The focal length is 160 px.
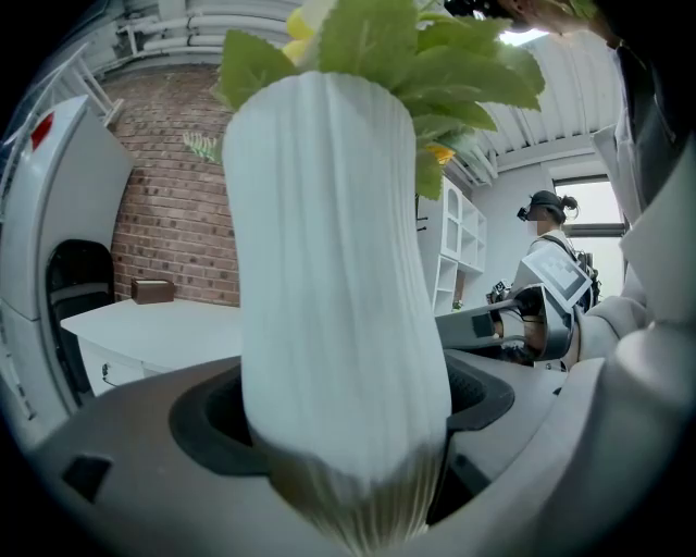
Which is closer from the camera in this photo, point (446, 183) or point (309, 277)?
point (309, 277)

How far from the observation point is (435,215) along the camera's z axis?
3.783 feet

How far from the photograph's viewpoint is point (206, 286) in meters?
0.756

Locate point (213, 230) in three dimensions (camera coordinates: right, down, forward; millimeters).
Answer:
(-760, -266, 753)

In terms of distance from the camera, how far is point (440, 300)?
1.288 meters

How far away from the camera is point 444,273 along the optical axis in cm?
128.3

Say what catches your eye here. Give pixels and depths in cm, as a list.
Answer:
- ribbed white vase [333, 305]: 5.5 cm

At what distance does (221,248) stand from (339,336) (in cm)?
103.6

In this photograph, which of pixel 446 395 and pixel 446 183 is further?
pixel 446 183

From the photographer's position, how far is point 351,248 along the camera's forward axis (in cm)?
5.7

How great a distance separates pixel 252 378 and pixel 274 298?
0.035 m

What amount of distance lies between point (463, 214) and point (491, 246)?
632 mm

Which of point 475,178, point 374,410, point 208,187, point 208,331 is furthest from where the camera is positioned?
point 475,178

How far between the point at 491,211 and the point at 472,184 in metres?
0.539

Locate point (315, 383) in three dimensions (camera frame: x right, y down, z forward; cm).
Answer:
(-1.2, 3.7, 5.1)

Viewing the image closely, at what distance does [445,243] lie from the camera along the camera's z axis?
44.83 inches

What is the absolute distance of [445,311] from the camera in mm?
1269

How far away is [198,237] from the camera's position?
71.7 centimetres
